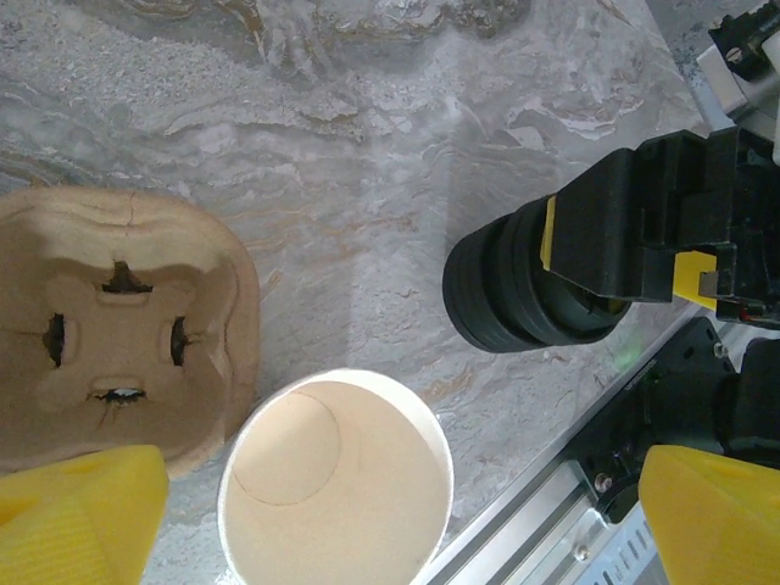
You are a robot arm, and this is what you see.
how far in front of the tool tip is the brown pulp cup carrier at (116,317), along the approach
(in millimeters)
113 mm.
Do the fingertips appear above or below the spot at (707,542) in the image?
Above.
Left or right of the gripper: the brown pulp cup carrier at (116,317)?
Left.
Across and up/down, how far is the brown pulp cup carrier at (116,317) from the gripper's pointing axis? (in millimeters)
125 mm left, then 27 mm down.
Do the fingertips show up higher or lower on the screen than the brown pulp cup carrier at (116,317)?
Lower.
